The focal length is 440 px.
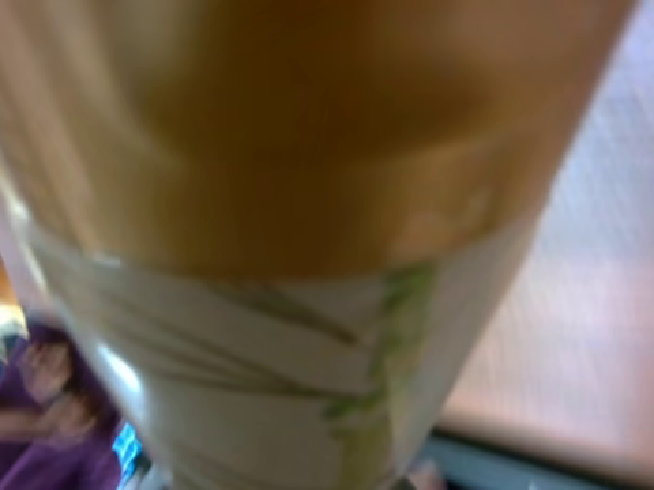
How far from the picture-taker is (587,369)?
0.151 m

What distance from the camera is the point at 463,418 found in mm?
259

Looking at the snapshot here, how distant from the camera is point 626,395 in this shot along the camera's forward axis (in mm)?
160

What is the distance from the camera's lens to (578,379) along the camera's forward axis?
16.2cm

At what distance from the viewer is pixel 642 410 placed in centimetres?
16.7

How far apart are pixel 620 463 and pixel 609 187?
21.7cm

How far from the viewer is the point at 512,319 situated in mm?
138

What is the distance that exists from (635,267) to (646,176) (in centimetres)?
2.9

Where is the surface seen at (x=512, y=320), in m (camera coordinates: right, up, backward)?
(0.056, -0.023, -0.139)

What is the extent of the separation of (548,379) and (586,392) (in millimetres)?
14

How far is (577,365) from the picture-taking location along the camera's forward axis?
152 mm

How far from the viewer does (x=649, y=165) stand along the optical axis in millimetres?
78

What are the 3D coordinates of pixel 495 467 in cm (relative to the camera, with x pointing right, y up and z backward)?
(10.1, -13.4, -27.4)

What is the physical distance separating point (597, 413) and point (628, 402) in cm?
2.2

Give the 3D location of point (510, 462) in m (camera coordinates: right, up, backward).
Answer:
(0.108, -0.129, -0.272)

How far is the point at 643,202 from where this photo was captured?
8.4cm

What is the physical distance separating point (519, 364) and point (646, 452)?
0.096 m
